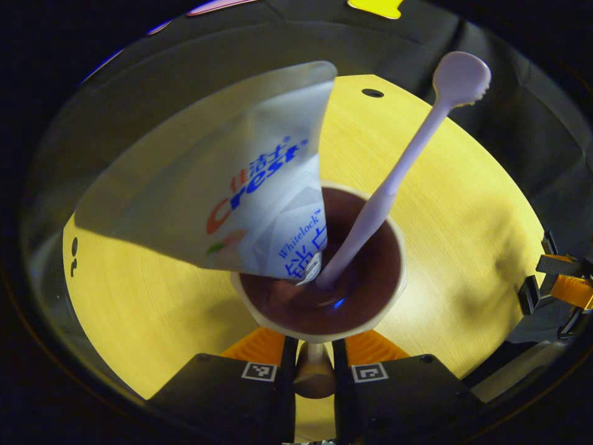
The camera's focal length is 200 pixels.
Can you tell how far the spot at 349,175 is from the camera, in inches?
Depth: 10.2 inches.
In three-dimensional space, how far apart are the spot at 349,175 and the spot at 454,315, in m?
I get 0.265 metres.
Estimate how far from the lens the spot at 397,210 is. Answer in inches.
Somewhere near 9.2 inches.
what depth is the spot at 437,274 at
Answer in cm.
I'd say 19.4 centimetres.
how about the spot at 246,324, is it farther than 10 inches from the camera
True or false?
false
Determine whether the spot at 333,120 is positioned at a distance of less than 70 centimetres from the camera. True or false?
true
